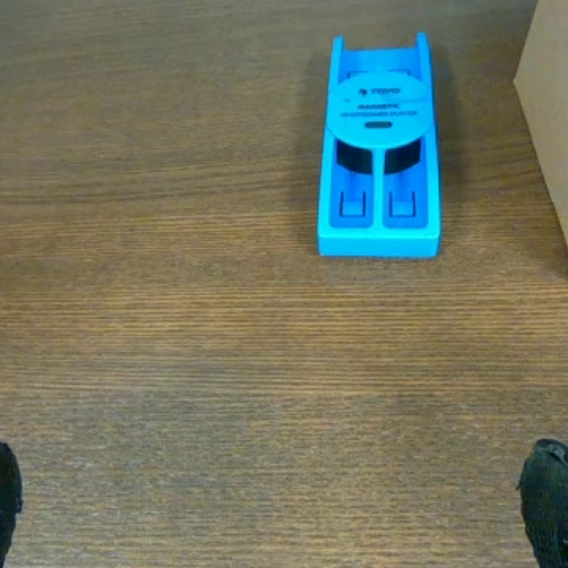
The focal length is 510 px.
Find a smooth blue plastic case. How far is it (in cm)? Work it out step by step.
Position in the image: (381, 196)
Opposite edges: (324, 145), (436, 145)
Apparent span = 436 - 324 = 112 px
True span: about 5.2 cm
Depth = focal length * true span / apparent span = 510 * 5.2 / 112 = 23.7 cm
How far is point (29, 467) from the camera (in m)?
0.207
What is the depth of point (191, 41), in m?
0.347
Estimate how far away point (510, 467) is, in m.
0.182
